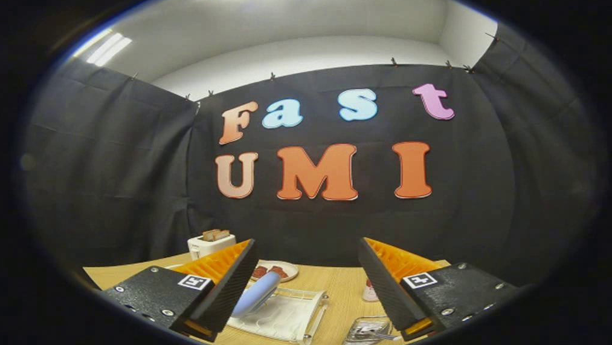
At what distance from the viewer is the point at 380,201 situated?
2.311 ft

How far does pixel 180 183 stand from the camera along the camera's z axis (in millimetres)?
1001

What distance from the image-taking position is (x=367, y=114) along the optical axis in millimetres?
775

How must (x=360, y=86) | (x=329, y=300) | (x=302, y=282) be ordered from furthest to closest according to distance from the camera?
(x=360, y=86) > (x=302, y=282) > (x=329, y=300)

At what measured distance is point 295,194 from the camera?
2.681ft

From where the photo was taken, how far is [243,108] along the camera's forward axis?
100.0 centimetres

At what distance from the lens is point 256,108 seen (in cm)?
97.1

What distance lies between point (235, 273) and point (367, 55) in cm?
146.0

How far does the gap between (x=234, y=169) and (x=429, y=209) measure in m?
0.90

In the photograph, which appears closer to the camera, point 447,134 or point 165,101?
point 447,134

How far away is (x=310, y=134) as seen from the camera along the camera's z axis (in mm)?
839

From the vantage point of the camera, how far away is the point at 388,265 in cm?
10.0

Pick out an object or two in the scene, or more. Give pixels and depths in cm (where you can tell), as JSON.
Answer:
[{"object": "pale blue plate", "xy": [257, 296]}, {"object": "white toaster", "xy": [210, 244], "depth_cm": 58.7}, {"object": "small see-through basket", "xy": [367, 332]}, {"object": "little bottle", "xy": [370, 293]}, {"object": "wooden table", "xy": [343, 290], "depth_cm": 51.6}, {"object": "clear dish rack", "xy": [292, 314]}]

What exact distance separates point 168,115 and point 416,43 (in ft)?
6.16

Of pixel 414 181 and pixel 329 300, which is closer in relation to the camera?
pixel 329 300

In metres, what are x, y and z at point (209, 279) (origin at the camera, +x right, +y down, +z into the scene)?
(-0.047, 0.060, 0.075)

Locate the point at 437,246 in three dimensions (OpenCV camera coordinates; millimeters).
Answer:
(514, 327, 598)

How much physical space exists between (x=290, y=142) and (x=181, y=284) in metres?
0.83
